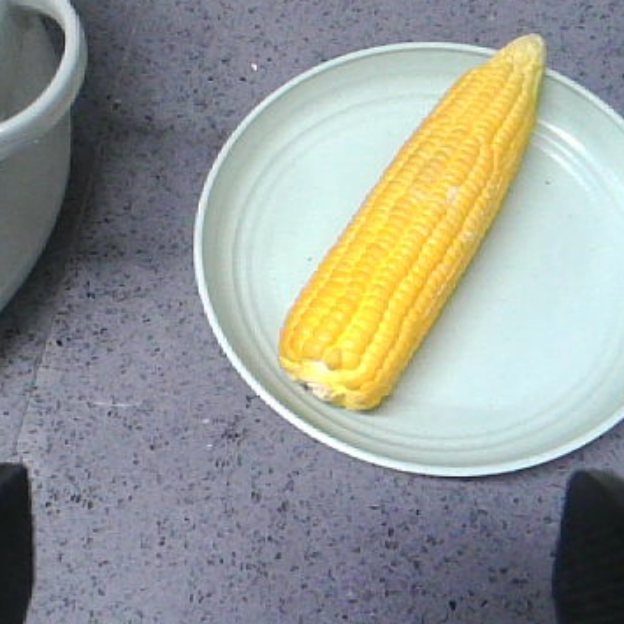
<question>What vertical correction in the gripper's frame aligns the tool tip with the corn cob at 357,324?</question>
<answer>Down 43 mm</answer>
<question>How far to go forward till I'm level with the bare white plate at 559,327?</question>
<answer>223 mm</answer>
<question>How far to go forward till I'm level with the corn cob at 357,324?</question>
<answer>184 mm</answer>
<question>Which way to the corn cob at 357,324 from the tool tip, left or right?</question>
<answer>Right</answer>
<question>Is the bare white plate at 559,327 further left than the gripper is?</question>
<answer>No</answer>
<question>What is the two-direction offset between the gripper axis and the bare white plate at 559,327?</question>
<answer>Right 104 mm, down 60 mm</answer>
